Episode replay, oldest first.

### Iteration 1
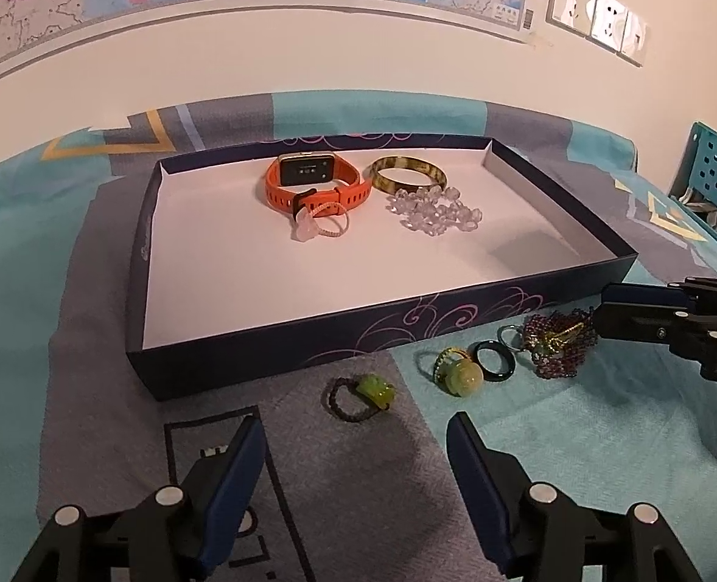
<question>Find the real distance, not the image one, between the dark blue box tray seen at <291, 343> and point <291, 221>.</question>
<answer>11.4 cm</answer>
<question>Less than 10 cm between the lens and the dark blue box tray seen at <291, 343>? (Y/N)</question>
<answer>N</answer>

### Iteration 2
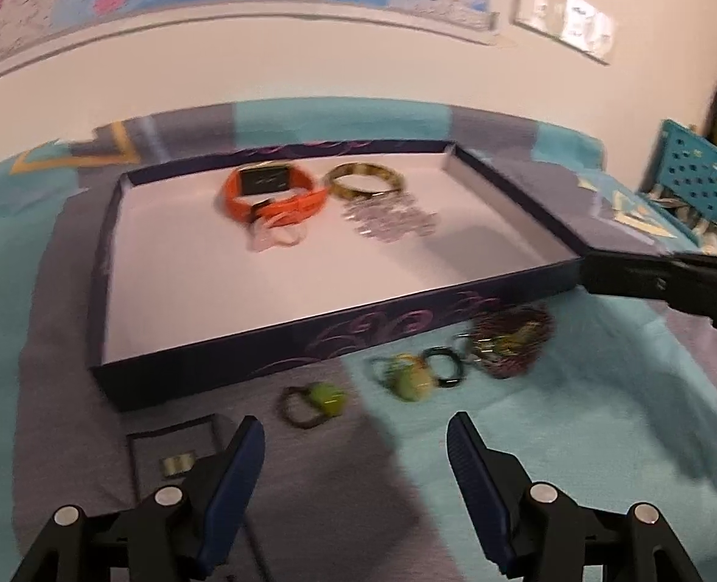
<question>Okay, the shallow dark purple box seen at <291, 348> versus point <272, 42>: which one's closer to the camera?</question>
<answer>the shallow dark purple box seen at <291, 348></answer>

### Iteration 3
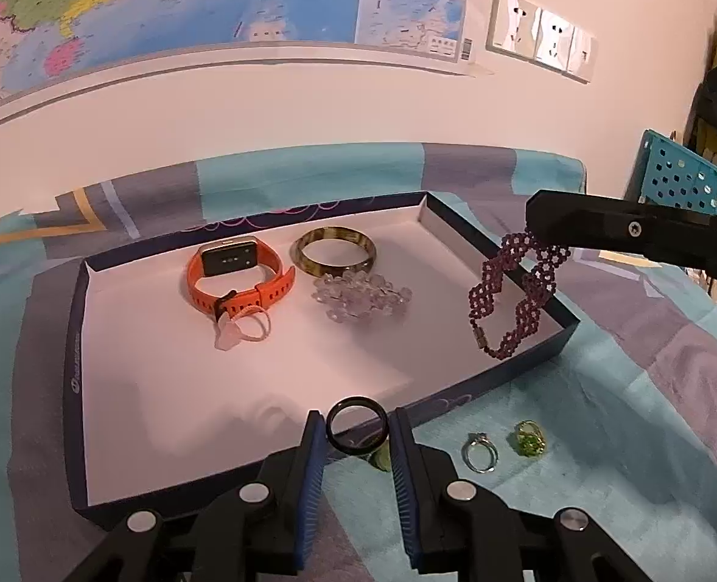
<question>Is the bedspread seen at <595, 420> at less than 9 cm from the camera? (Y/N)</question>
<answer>N</answer>
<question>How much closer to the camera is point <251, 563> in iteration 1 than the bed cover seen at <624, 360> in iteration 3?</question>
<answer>14.4 cm</answer>

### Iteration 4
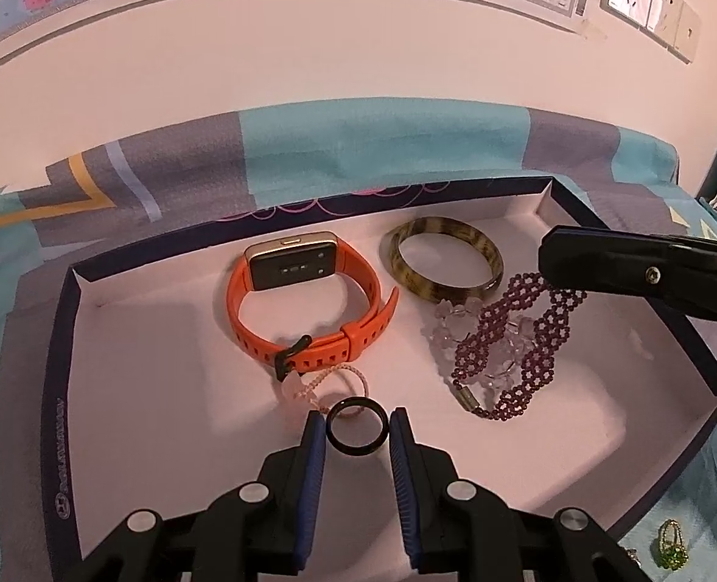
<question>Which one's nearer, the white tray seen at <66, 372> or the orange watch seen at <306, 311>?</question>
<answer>the white tray</answer>

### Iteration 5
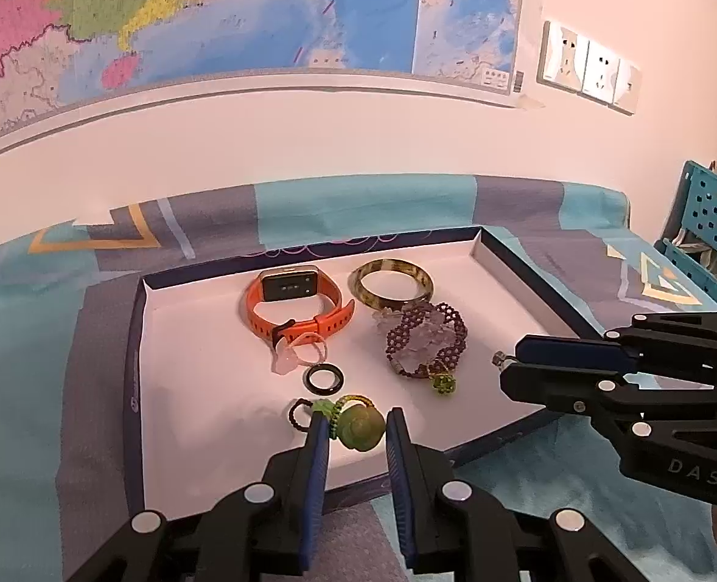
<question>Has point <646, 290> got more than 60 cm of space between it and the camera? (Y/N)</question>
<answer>N</answer>
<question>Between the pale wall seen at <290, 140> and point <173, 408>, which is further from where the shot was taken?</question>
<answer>the pale wall seen at <290, 140></answer>
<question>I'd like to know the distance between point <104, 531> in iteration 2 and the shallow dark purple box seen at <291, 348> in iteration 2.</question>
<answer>10.3 cm</answer>
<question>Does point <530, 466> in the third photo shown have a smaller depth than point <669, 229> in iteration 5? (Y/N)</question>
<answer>Y</answer>
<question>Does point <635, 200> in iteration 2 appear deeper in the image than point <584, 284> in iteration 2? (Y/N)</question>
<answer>Y</answer>
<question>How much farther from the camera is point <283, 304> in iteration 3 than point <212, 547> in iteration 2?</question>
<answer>18.2 cm</answer>
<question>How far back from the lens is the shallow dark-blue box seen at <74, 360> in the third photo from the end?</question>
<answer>15.7 cm</answer>
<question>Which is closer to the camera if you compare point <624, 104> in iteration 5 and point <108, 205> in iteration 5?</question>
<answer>point <108, 205> in iteration 5</answer>
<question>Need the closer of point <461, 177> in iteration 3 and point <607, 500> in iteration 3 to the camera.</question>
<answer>point <607, 500> in iteration 3</answer>
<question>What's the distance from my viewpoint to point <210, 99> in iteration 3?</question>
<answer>29.4 cm</answer>
